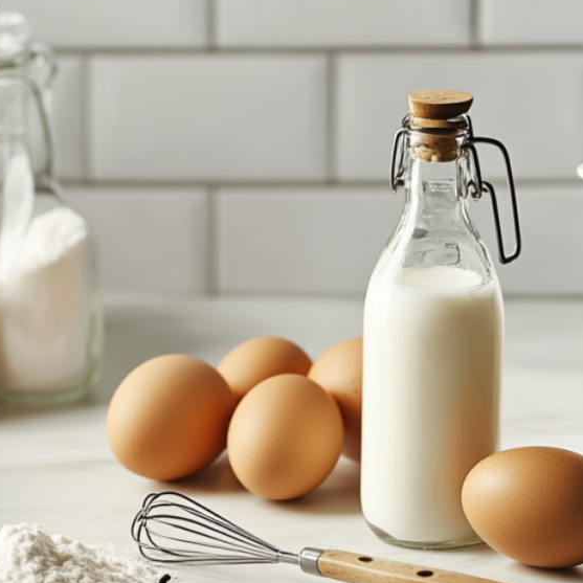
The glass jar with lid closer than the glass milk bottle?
no
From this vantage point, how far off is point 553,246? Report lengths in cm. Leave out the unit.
121.1
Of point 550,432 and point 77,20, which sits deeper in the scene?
point 77,20
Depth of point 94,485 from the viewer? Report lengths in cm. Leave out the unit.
90.1
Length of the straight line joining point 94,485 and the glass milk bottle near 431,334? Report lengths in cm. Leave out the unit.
18.4
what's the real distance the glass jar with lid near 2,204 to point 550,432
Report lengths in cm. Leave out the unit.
29.0
